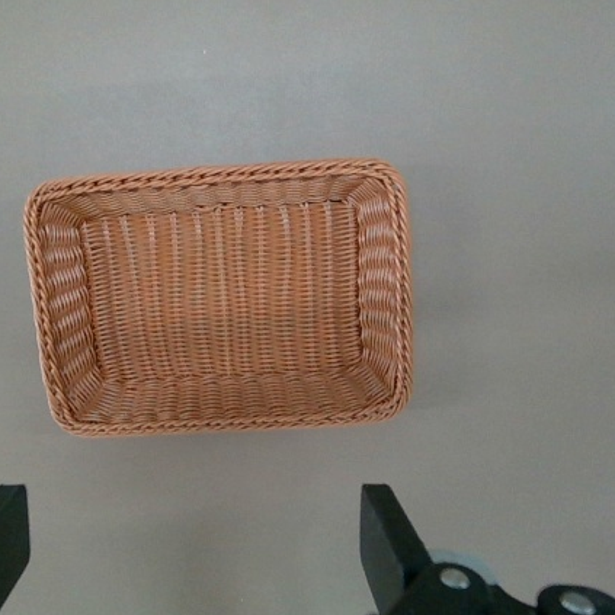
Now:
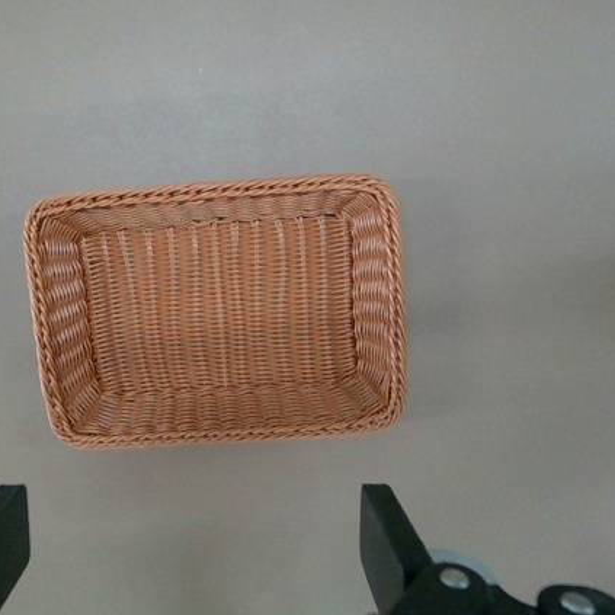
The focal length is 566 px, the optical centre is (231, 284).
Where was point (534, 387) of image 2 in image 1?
[541, 377]
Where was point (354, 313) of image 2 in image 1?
[359, 301]
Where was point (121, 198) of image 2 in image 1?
[123, 182]
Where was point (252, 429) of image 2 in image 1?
[255, 418]
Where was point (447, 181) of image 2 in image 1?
[456, 166]
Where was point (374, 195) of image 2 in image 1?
[381, 180]
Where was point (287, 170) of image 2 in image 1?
[292, 154]
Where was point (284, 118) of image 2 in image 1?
[290, 101]
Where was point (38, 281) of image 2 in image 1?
[38, 266]
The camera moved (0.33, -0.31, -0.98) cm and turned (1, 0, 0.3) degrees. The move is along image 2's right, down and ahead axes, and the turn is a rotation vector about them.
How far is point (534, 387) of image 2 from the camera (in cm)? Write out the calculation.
Match in image 1: (541, 377)
Lens distortion: small
With the camera's turn undone = (541, 377) rotated by (-1, 0, -0.3) degrees = (542, 386)
Parallax in x = 542 - 534 = 8 px, too small to triangulate
Estimated depth ≈ 58.0 cm
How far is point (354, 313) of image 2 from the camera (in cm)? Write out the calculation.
Match in image 1: (359, 301)
Lens distortion: small
With the camera's turn undone = (359, 301) rotated by (-1, 0, -0.3) degrees = (359, 310)
Parallax in x = 359 - 354 = 5 px, too small to triangulate
Estimated depth ≈ 57.7 cm
